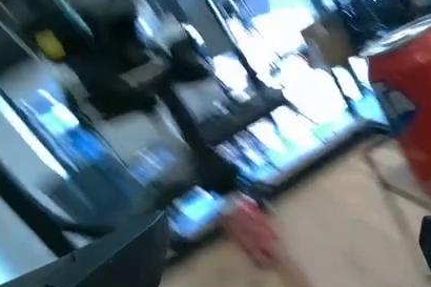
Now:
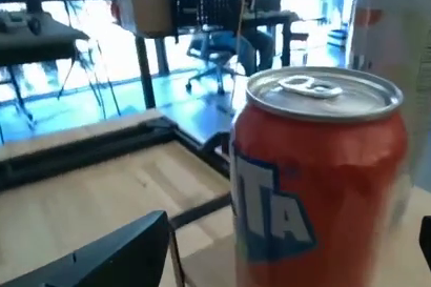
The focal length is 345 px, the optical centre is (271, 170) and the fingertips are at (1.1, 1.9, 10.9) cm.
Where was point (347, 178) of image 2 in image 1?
[420, 70]
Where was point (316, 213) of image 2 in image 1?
[413, 93]
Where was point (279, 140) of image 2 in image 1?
[384, 68]
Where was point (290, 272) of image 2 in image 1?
[418, 132]
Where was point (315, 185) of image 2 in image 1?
[406, 79]
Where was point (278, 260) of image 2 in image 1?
[407, 127]
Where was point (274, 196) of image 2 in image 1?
[389, 93]
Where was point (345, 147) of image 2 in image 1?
[413, 56]
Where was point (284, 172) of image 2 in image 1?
[388, 80]
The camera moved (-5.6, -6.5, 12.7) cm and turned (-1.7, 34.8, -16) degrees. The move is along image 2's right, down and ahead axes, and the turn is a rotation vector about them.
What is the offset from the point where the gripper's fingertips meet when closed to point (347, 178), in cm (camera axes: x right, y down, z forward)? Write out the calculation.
In image 1: (420, 70)
Lens distortion: small
With the camera's turn undone = (420, 70) rotated by (1.7, -34.8, 16) degrees = (226, 81)
Shift in x = 226 - 347 = -121 px
Pixels from centre = 226 - 271 = -45 px
Depth = (focal length * move right - pixels from centre * move ahead) / shift = (345 * (-5.6) - (-45) * 12.7) / (-121) = (-1932 - (-571.5)) / (-121) = -1360.5 / (-121) = 11.2 cm
Right of the camera = (x - centre x) * depth / focal length = (347 - 271) * 11.2 / 345 = 2.5 cm
Down from the camera = (y - centre y) * depth / focal length = (178 - 170) * 11.2 / 345 = 0.3 cm
From the fingertips = (right, down, depth) - fingertips = (2.5, 0.3, 11.2) - (1.1, 1.9, 10.9) = (1.4, -1.6, 0.3) cm
If I closed now, would that point be between the fingertips? maybe
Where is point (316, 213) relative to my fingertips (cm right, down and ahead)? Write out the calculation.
In image 1: (413, 93)
Lens distortion: small
With the camera's turn undone = (413, 93) rotated by (1.7, -34.8, 16) degrees = (214, 99)
Shift in y = 99 - 213 = -114 px
Pixels from centre = 99 - 170 = -71 px
Depth = (focal length * move down - pixels from centre * move ahead) / shift = (345 * (-6.5) - (-71) * 12.7) / (-114) = (-2242.5 - (-901.7)) / (-114) = -1340.8 / (-114) = 11.8 cm
Right of the camera = (x - centre x) * depth / focal length = (316 - 271) * 11.8 / 345 = 1.5 cm
Down from the camera = (y - centre y) * depth / focal length = (213 - 170) * 11.8 / 345 = 1.5 cm
From the fingertips = (right, down, depth) - fingertips = (1.5, 1.5, 11.8) - (1.1, 1.9, 10.9) = (0.4, -0.4, 0.9) cm
If I closed now, would that point be between the fingertips? maybe
